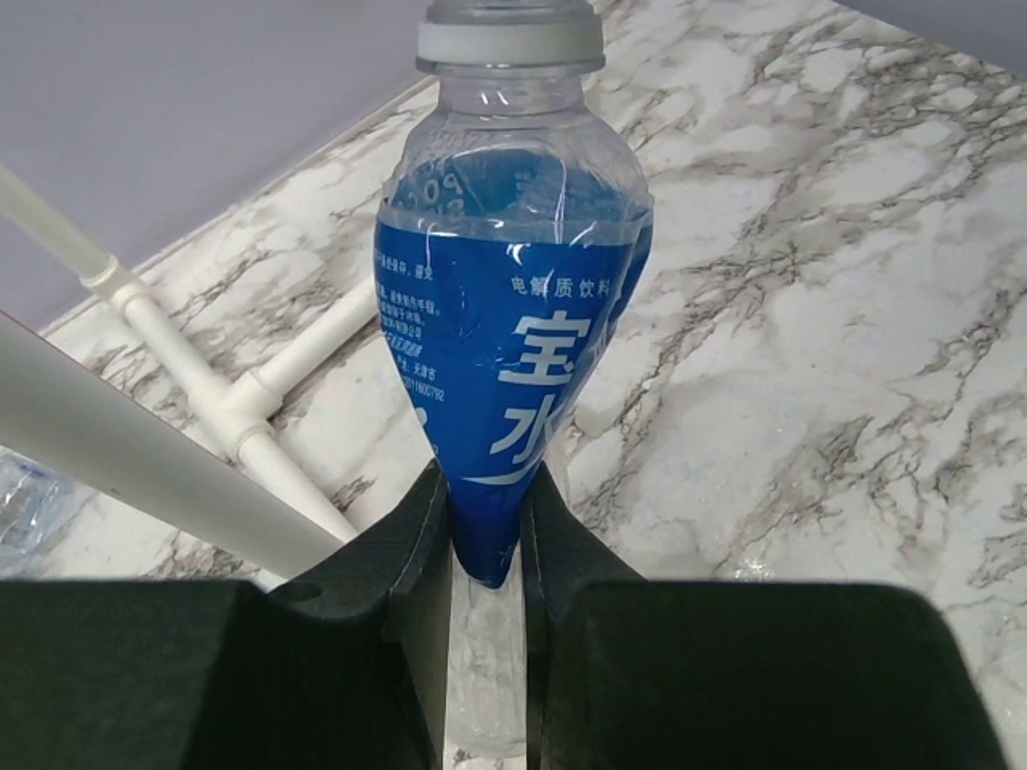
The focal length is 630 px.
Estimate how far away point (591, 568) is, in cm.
8.3
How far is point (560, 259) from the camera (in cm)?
10.0
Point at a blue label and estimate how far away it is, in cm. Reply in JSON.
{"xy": [498, 329], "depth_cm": 10.2}
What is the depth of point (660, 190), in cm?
48.5
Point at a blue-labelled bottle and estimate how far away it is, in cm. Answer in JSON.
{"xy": [515, 233], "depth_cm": 9.9}
